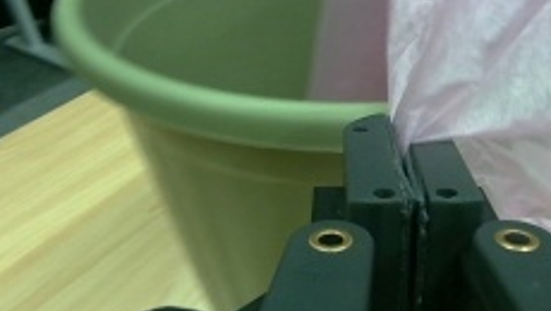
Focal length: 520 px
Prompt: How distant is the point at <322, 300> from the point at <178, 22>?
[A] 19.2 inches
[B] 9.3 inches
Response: B

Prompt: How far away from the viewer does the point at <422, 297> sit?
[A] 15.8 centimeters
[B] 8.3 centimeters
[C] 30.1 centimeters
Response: B

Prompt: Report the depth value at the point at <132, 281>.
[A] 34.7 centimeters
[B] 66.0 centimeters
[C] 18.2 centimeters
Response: A

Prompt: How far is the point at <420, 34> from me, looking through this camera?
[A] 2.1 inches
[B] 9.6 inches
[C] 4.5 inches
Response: C

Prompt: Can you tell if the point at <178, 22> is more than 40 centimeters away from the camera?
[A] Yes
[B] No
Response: B

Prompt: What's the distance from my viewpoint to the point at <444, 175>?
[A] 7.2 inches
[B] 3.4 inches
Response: B

